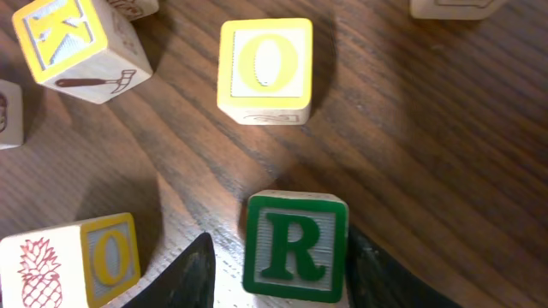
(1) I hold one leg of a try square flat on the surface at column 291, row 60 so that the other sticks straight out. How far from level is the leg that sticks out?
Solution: Roughly 89 deg.
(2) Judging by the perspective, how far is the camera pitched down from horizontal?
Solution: Roughly 83 deg.
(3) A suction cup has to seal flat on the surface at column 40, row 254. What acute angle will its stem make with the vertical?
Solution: Roughly 2 deg.
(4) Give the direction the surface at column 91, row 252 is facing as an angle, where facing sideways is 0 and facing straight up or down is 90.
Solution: Roughly 0 deg.
